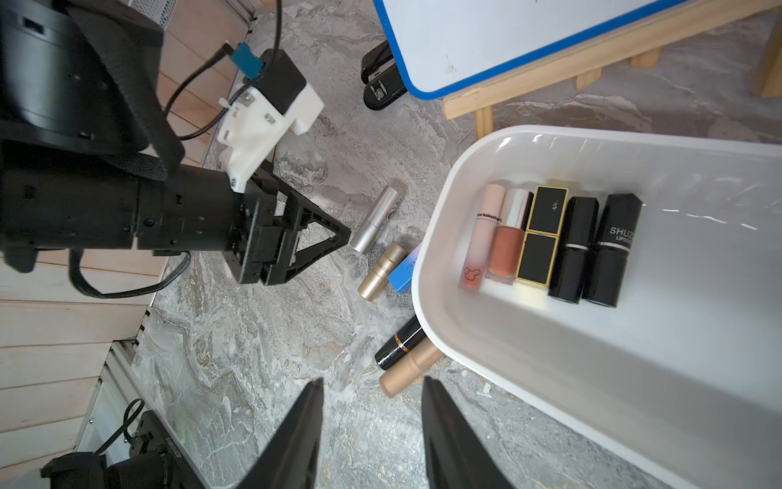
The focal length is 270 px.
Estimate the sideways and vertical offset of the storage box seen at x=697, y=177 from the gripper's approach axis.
Right 19.3 cm; up 4.5 cm.
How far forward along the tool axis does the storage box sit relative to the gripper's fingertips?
10.6 cm.
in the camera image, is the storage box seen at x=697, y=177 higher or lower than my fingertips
Higher.
